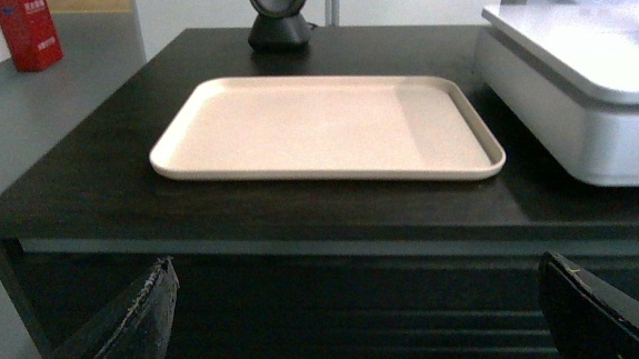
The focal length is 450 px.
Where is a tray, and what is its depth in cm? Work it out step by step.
Location: (302, 127)
Edge pixels: (167, 128), (487, 128)
Size in the image = 487 - 167 = 320 px
Physical size ≈ 30.7 cm
Depth = focal length * physical size / size in the image = 450 * 30.7 / 320 = 43.2 cm
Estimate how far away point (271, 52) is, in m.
0.686
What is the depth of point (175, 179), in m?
0.379
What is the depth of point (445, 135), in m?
0.434
